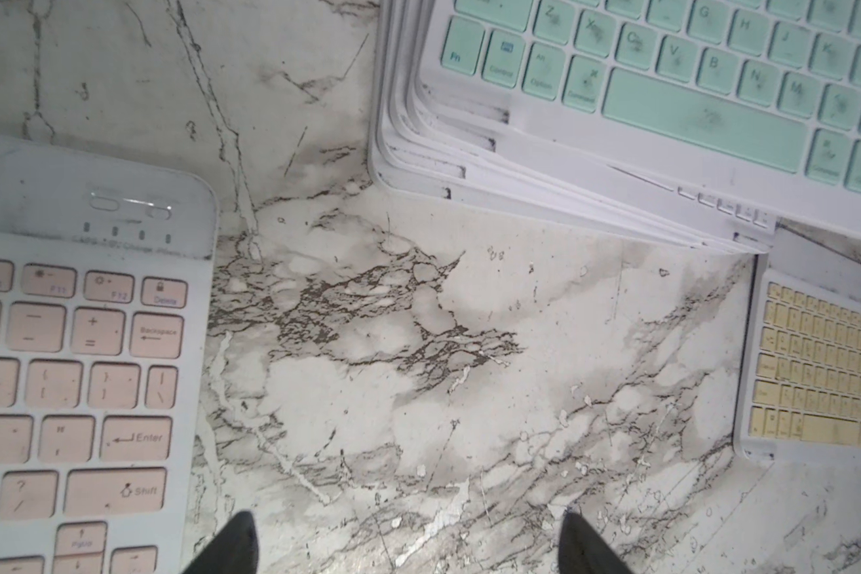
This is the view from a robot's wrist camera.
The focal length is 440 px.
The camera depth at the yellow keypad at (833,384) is 342 millimeters.
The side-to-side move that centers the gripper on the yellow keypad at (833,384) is 344 millimeters to the right.
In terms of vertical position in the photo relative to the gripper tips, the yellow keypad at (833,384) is further up.
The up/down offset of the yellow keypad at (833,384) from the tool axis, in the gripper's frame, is 133 millimeters down.
